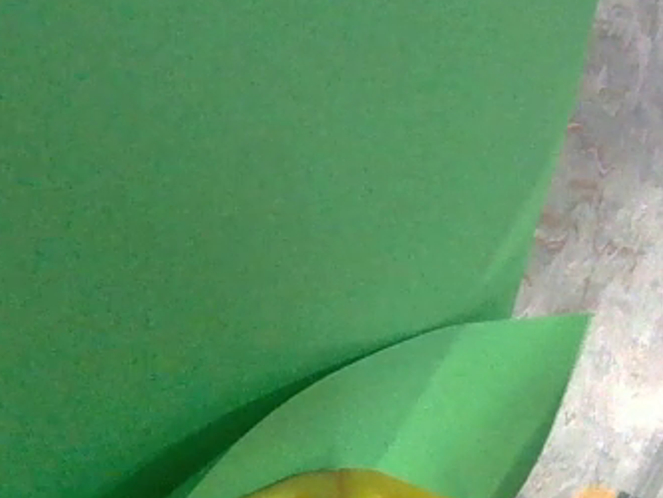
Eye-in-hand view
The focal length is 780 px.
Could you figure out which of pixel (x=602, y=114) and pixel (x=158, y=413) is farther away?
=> pixel (x=602, y=114)
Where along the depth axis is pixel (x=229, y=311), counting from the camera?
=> approximately 2.8in
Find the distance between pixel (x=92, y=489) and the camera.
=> approximately 2.5in
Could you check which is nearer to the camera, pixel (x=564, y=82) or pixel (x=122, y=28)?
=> pixel (x=122, y=28)
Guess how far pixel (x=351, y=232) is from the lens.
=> approximately 3.3in
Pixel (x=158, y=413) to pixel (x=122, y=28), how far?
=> approximately 1.3in
